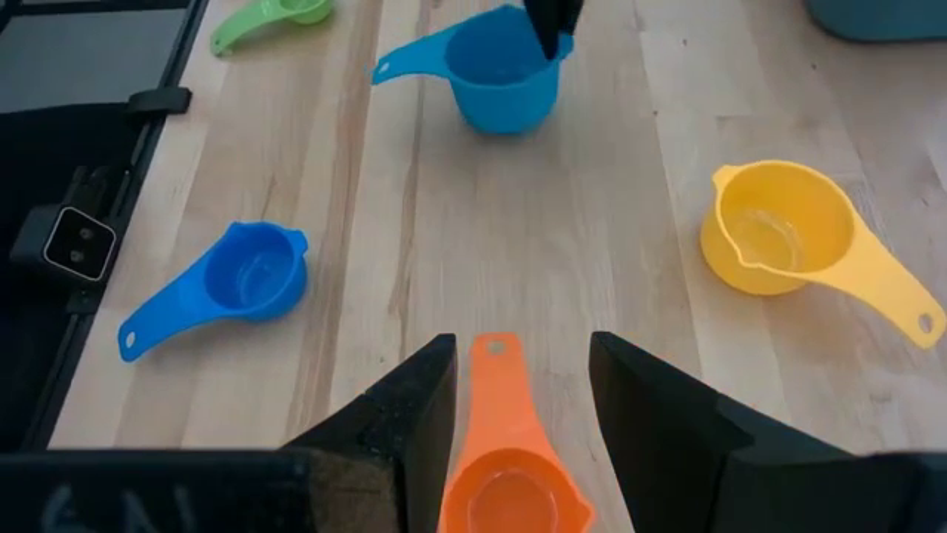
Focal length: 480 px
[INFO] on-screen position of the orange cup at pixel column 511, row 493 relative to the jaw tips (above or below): below
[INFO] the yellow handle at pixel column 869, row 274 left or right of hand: right
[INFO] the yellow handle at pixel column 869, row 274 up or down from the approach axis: down
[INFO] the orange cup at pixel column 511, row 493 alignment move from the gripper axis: 0.9cm right / 15.4cm down
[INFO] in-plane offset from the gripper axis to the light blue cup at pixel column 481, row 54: 0.7cm left / 8.1cm up
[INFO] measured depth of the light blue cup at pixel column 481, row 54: 35.8cm
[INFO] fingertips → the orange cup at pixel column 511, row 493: 18.9cm
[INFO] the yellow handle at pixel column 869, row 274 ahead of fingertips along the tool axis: 14.9cm
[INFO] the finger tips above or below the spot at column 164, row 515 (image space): above
